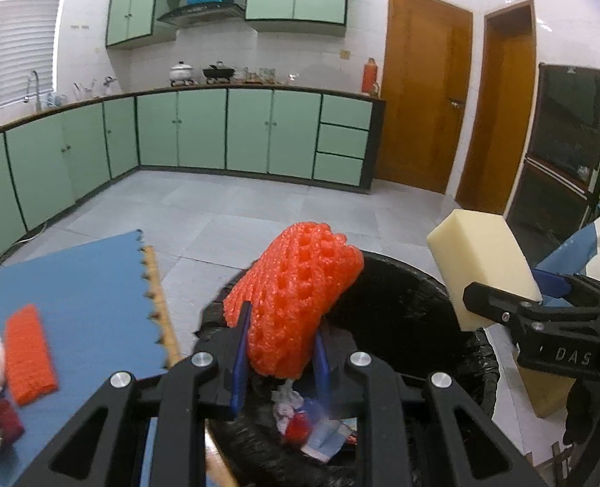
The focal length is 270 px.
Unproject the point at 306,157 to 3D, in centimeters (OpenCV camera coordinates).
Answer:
(5.6, -66.9, 203.6)

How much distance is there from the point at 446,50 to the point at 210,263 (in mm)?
2817

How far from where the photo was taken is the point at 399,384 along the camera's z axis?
6.8cm

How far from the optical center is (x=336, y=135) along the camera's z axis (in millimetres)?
1917

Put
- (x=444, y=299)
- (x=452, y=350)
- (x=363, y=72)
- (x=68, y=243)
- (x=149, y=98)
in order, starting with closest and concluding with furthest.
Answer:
(x=452, y=350) → (x=444, y=299) → (x=68, y=243) → (x=149, y=98) → (x=363, y=72)

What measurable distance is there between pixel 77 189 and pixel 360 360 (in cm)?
219.7

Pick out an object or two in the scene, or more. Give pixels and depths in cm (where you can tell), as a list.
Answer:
- black-lined trash bin (402, 299): 37.9 cm
- blue mat table (81, 290): 27.3 cm
- folded orange foam net (297, 299)

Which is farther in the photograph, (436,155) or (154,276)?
(436,155)

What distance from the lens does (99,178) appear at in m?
1.698

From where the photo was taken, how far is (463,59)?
6.156ft

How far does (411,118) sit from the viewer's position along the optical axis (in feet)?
7.506

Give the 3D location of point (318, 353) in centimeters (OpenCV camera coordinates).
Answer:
(0.7, 3.7, 8.6)

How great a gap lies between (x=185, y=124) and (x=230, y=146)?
0.457 meters

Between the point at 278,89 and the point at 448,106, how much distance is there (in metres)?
1.706

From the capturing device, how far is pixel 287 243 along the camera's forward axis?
0.119 metres

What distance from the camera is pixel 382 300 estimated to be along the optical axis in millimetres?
395

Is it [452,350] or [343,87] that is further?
[343,87]

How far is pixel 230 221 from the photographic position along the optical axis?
152.2 centimetres
